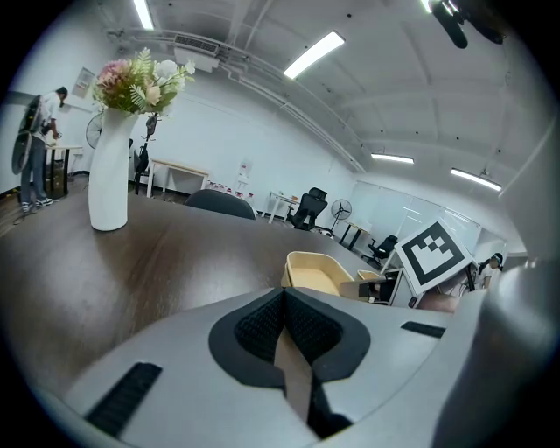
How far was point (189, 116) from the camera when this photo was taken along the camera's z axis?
194.5 cm

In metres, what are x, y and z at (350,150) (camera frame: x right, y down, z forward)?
(2.349, -2.423, 3.846)

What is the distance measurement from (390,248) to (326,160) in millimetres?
3176

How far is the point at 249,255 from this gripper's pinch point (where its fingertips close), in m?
0.22

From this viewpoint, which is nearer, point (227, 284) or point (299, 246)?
point (227, 284)

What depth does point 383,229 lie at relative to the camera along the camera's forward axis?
3.43 metres

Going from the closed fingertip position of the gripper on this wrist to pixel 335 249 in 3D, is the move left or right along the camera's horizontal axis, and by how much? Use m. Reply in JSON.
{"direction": "right", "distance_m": 0.258}

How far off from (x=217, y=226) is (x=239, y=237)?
8.2cm

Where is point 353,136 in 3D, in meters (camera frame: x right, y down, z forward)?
(2.302, -2.735, 3.477)

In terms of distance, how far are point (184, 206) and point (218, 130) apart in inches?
112.62

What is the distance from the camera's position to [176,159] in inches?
85.24

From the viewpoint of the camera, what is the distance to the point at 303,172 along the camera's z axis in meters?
3.58

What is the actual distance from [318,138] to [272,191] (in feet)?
6.82

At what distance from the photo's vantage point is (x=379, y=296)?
133 millimetres

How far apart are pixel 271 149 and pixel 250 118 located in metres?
0.87

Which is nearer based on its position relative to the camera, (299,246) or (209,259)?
(209,259)

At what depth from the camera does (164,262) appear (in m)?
0.18

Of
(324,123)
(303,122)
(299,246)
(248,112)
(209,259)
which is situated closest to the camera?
(209,259)

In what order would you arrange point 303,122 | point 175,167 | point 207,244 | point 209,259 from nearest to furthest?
point 209,259, point 207,244, point 175,167, point 303,122

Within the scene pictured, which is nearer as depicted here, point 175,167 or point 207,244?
point 207,244

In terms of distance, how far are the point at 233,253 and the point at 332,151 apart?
4.57 meters

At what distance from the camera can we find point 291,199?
314.2cm

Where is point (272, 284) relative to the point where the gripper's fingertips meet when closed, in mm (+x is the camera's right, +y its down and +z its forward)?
(-24, 69, 135)

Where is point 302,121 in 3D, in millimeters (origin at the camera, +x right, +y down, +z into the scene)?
(514, -2420, 2680)

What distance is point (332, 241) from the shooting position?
73.2 cm

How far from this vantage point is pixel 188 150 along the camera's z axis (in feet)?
7.25

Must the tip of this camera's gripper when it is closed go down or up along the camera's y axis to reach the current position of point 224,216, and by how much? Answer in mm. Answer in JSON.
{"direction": "up", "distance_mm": 76}
